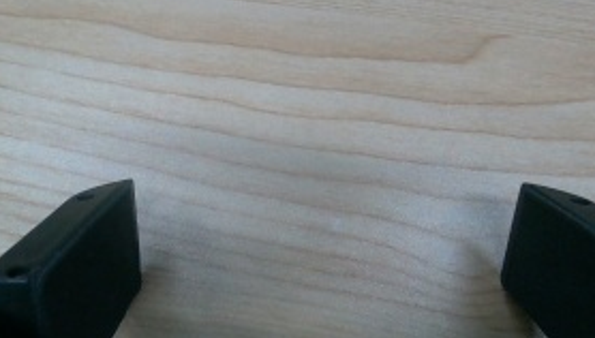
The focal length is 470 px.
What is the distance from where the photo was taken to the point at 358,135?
142 millimetres

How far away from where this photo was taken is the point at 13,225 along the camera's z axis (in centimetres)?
13.1

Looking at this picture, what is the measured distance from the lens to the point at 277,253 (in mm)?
130

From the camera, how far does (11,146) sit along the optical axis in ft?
0.453

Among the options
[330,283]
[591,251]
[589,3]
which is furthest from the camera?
[589,3]

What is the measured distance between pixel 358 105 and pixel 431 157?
0.088ft

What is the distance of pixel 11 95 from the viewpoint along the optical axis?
144mm

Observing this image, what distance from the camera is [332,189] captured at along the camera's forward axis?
0.448ft

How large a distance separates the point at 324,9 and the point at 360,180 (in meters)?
0.060

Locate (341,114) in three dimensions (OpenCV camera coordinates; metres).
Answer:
(0.013, -0.017, 0.144)

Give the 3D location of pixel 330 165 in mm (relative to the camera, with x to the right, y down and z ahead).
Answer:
(10, -1, 139)

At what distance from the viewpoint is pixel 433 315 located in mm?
127

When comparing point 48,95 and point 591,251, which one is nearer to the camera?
point 591,251

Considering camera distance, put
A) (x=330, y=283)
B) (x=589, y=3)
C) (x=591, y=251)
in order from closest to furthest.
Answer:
(x=591, y=251)
(x=330, y=283)
(x=589, y=3)

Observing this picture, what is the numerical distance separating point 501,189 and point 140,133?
0.109m

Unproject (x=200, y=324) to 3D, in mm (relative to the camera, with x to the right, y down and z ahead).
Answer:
(-27, 42, 124)

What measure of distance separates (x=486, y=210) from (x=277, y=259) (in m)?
0.062

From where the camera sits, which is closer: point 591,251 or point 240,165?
point 591,251

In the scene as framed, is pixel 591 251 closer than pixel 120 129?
Yes

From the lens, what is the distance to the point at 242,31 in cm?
15.3

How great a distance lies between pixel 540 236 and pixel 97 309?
83mm

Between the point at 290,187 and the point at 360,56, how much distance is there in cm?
4.9

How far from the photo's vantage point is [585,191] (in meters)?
0.138
